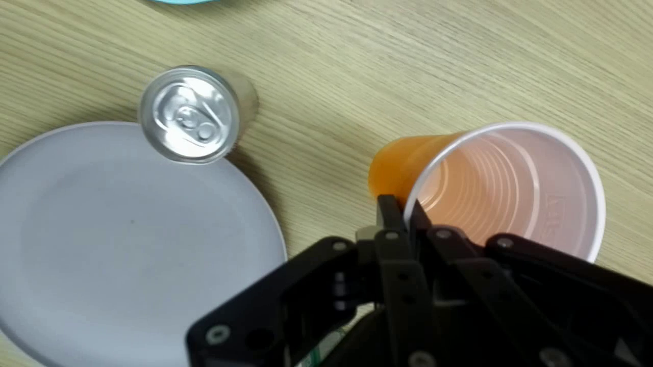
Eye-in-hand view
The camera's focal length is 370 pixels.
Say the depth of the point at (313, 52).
About 11.9 inches.
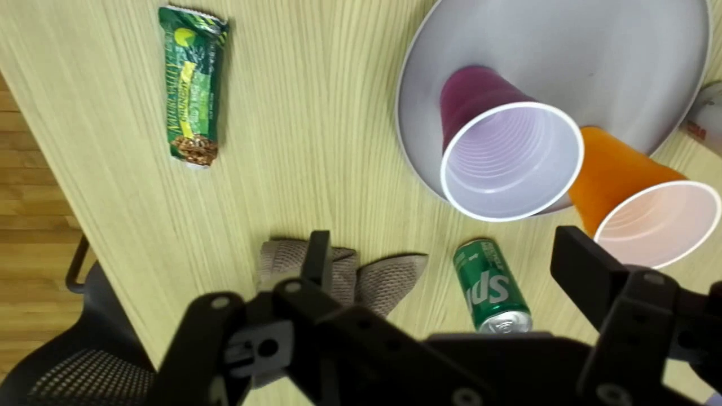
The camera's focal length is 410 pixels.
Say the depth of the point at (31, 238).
About 53.3 inches.
